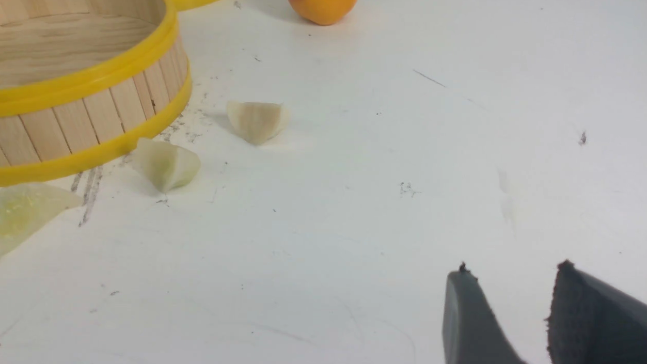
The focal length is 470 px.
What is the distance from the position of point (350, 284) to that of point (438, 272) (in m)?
0.051

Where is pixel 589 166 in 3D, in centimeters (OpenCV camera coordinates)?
(19.2, -1.1, 33.7)

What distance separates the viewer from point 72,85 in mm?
298

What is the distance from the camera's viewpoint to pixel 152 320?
243 millimetres

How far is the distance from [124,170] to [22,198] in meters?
0.067

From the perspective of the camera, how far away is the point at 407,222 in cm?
29.6

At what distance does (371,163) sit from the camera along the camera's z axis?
34.0cm

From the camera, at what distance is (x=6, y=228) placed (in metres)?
0.273

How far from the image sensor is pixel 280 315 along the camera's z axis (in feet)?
0.806

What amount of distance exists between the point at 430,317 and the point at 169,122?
0.250 m

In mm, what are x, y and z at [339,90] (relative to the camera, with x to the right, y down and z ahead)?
(14, -81, 416)

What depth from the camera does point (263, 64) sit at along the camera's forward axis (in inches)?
17.78

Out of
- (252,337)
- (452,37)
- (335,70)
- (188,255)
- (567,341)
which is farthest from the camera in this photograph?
(452,37)

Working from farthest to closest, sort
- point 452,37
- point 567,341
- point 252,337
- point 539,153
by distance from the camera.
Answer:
point 452,37, point 539,153, point 252,337, point 567,341

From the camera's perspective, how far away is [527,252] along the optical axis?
10.94 inches

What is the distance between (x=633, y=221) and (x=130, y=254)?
311 mm

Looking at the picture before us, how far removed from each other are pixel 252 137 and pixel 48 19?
0.246 meters

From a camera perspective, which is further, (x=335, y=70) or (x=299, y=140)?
(x=335, y=70)

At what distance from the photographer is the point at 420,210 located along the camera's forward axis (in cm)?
30.4

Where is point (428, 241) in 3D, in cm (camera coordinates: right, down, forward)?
(6.4, 3.7, 28.4)

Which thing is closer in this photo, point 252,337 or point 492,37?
point 252,337

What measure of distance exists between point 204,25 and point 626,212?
43.1cm

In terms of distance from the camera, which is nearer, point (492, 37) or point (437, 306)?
point (437, 306)
